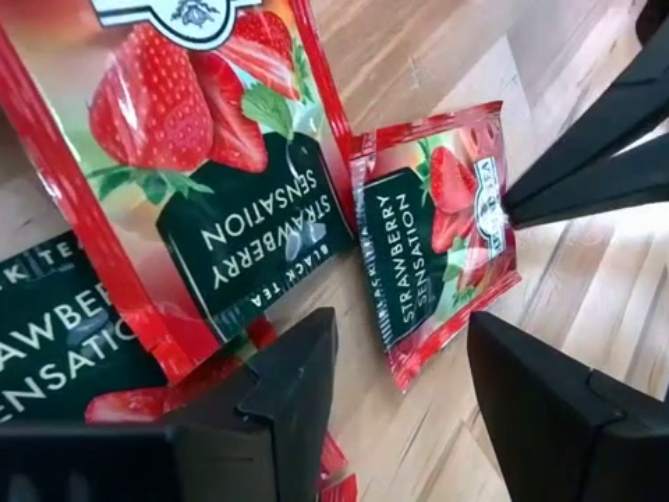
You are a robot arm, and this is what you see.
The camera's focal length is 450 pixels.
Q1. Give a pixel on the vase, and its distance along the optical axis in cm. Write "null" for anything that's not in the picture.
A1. null

